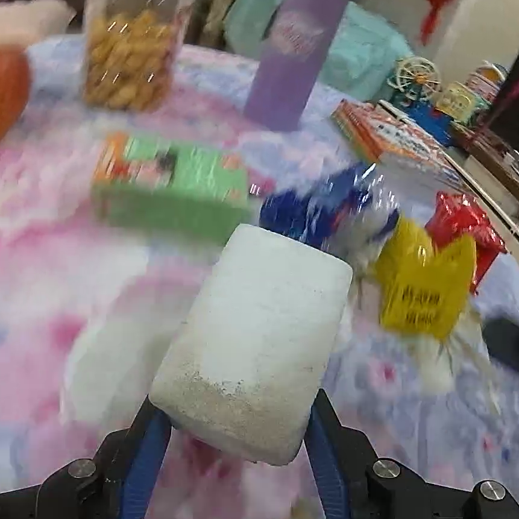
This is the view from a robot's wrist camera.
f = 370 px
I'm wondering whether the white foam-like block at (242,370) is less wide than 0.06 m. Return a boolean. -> true
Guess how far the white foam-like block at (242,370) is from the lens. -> 10 cm
